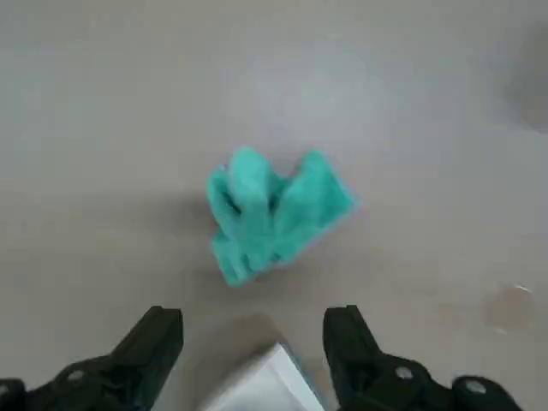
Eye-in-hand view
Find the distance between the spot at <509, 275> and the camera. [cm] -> 33.0
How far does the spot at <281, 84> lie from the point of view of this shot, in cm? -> 30.1
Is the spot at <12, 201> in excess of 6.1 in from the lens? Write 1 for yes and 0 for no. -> 1
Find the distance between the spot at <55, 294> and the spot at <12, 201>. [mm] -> 102
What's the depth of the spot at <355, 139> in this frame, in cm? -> 30.8
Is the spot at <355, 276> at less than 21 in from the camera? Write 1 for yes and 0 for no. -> 1
